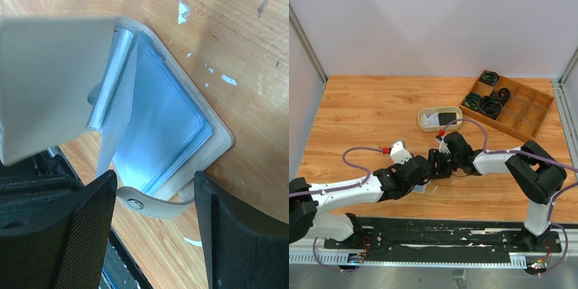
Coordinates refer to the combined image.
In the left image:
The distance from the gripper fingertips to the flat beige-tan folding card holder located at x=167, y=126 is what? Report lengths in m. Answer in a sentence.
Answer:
That's about 0.030 meters.
